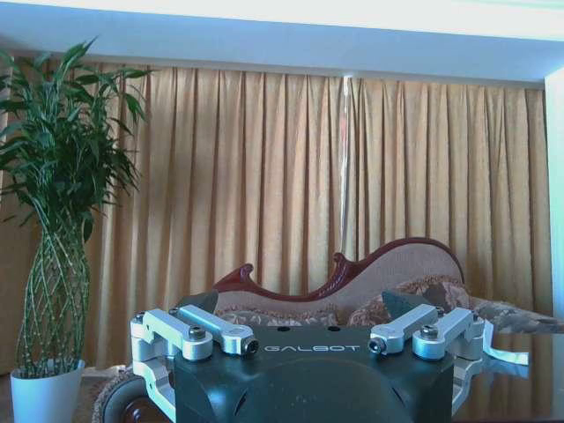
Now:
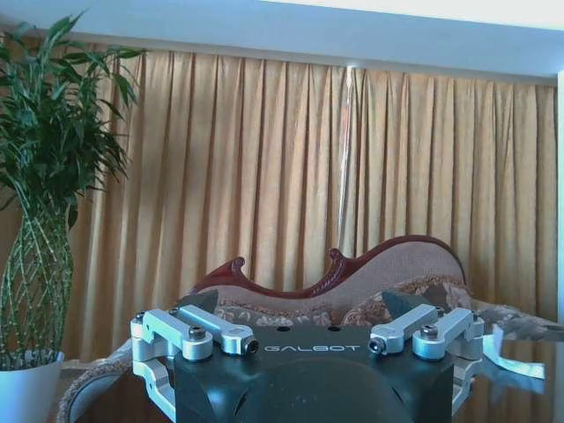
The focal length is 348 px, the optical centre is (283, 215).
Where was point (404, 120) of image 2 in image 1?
[400, 126]
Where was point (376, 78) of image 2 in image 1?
[372, 87]
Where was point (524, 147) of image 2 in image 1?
[516, 149]
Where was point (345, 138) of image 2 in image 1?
[344, 146]
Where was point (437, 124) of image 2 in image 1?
[432, 129]
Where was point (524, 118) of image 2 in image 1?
[515, 121]
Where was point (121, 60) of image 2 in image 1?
[127, 79]
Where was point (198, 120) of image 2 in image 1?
[203, 133]
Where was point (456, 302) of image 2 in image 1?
[455, 300]
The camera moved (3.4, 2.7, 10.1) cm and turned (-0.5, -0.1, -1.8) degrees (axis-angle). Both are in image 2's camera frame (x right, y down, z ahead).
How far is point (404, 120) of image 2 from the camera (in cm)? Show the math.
Match in image 1: (400, 126)
Lens distortion: small
Without the rotation = (400, 126) rotated by (0.5, 0.1, 1.8) degrees = (404, 126)
Shift in y = 126 - 120 = 6 px, too small to triangulate
Depth by eye ≈ 272.4 cm
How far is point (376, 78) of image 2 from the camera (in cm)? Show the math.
Match in image 1: (372, 87)
Lens distortion: small
Without the rotation = (372, 87) rotated by (0.5, 0.1, 1.8) degrees = (377, 86)
Shift in y = 86 - 78 = 8 px, too small to triangulate
Depth by eye ≈ 271.7 cm
